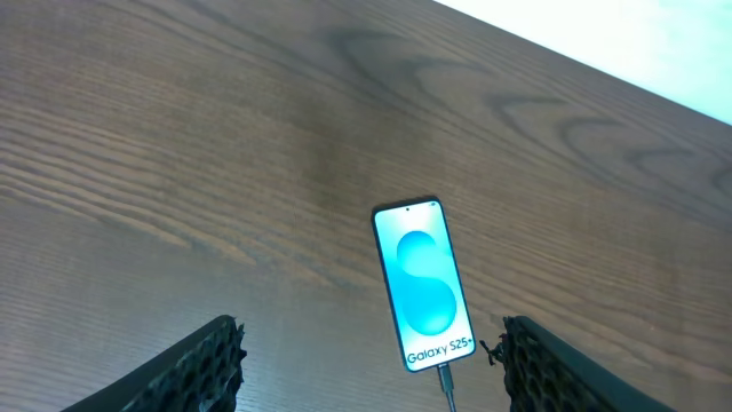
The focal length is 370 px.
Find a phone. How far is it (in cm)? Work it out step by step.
Location: (428, 302)
Edge pixels: (404, 201), (441, 362)
Span in the image = sqrt((441 - 404)**2 + (362 - 201)**2) = 165 px
Physical span ~ 16.1 cm
Distance from the camera = focal length * physical span / span in the image = 370 * 16.1 / 165 = 36.1 cm
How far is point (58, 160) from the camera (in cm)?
31.9
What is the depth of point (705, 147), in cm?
49.8
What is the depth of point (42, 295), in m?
0.298
